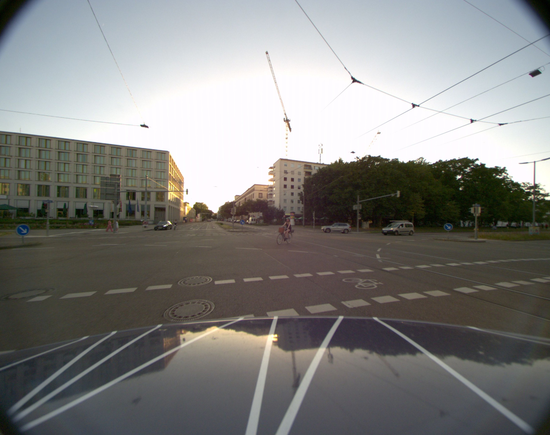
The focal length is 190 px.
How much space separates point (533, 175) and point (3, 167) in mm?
101158

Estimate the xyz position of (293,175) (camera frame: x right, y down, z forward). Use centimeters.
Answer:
(648, -1666, 7381)

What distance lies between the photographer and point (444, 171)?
1908 inches

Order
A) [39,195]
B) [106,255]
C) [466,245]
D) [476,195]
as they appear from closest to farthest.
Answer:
[106,255]
[466,245]
[476,195]
[39,195]

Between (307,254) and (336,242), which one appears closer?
(307,254)

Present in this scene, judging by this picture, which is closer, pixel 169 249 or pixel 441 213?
pixel 169 249

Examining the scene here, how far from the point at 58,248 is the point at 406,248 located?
67.2ft

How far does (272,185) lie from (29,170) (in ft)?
225

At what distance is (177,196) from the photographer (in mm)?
76681

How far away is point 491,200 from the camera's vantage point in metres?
53.7

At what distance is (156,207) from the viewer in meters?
60.4

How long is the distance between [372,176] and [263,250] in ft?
111

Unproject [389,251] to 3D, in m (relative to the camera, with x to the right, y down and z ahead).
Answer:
(6.49, 1.83, 11.06)

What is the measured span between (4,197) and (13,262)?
71.1m

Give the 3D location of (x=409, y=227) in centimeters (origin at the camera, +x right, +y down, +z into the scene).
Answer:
(1771, 109, 2557)

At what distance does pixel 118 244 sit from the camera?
12630 millimetres

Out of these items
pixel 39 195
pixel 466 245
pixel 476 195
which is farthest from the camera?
pixel 39 195

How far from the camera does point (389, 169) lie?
1479 inches

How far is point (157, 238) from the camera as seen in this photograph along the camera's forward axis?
16851mm

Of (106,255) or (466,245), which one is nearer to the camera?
(106,255)

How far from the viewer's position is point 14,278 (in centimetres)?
552

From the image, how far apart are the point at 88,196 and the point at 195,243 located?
204 feet

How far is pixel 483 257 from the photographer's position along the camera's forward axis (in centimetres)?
940
